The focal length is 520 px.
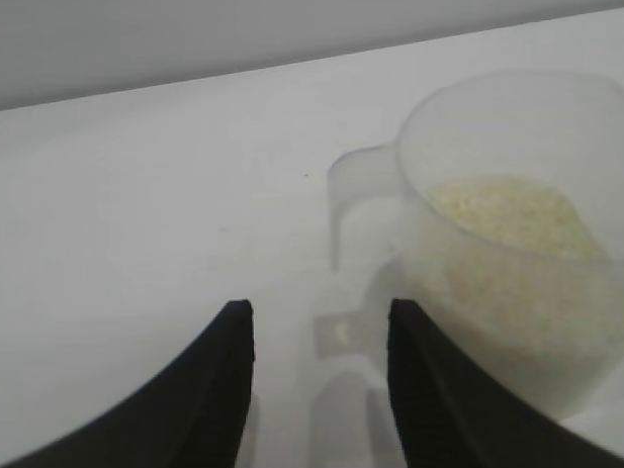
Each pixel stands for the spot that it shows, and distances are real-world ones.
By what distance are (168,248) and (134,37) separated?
0.532 ft

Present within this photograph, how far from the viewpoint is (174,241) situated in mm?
213

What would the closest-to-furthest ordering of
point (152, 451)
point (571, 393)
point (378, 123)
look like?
point (152, 451)
point (571, 393)
point (378, 123)

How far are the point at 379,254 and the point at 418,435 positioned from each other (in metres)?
0.10

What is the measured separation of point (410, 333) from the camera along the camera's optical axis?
103 mm

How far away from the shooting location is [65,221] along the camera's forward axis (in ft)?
0.75

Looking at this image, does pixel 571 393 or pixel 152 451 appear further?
pixel 571 393

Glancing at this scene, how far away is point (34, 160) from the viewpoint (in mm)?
267

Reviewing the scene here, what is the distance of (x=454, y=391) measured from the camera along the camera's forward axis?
83 millimetres

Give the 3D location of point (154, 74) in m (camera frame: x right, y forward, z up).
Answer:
(-0.098, 0.326, 0.100)

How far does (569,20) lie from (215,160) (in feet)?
0.81

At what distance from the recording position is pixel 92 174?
0.25m

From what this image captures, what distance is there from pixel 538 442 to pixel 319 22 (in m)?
0.29

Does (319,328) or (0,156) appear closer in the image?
(319,328)

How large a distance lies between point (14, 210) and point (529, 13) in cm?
31.6

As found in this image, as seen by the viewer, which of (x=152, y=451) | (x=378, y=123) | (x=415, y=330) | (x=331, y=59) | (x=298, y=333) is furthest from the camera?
(x=331, y=59)

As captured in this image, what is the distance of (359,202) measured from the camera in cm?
21.9

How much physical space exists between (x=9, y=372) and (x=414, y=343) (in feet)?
0.47

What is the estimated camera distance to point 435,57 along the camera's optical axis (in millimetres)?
309

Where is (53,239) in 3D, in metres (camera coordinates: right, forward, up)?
(-0.108, 0.222, -0.002)

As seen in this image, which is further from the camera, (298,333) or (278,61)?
(278,61)

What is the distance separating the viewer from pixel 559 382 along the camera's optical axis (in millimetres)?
143

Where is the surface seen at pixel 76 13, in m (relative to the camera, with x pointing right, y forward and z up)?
(-0.131, 0.292, 0.123)
